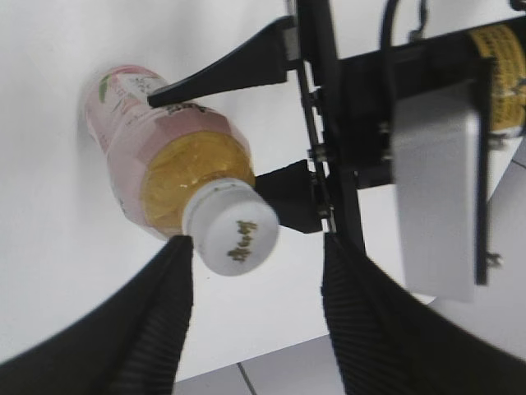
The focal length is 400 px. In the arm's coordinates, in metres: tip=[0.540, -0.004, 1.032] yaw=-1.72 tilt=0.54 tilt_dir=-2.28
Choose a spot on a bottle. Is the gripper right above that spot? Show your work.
Bottle: pixel (179, 166)
Spot straight below the gripper: (220, 204)
Error right in the image ≈ -0.002 m
Error up in the image ≈ -0.009 m, ignoring height (the point only appears above the landing spot because of the viewpoint)
Image right, in the arm's axes = (cos(yaw), sin(yaw)) = (cos(-1.72), sin(-1.72)) = (-0.149, -0.989)
Image up, in the arm's axes = (-sin(yaw), cos(yaw)) = (0.989, -0.149)
Move = error right × image right + error up × image up = -0.002 × (-0.149, -0.989) + (-0.009) × (0.989, -0.149) = (-0.009, 0.003) m
New position = tip + move = (0.540, -0.004) + (-0.009, 0.003) = (0.531, -0.001) m
Length of the move = √((-0.009)² + 0.003²) = 0.009 m
Lined up (within 0.02 m)? 0.009 < 0.02, so yes
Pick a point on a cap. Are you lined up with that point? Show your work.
Cap: pixel (233, 226)
Spot straight below the gripper: (220, 204)
Error right in the image ≈ 0.003 m
Error up in the image ≈ -0.008 m
Image right, in the arm's axes = (cos(yaw), sin(yaw)) = (cos(-1.72), sin(-1.72)) = (-0.149, -0.989)
Image up, in the arm's axes = (-sin(yaw), cos(yaw)) = (0.989, -0.149)
Move = error right × image right + error up × image up = 0.003 × (-0.149, -0.989) + (-0.008) × (0.989, -0.149) = (-0.008, -0.002) m
New position = tip + move = (0.540, -0.004) + (-0.008, -0.002) = (0.532, -0.006) m
Length of the move = √((-0.008)² + (-0.002)²) = 0.008 m
Lined up (within 0.02 m)? 0.008 < 0.02, so yes
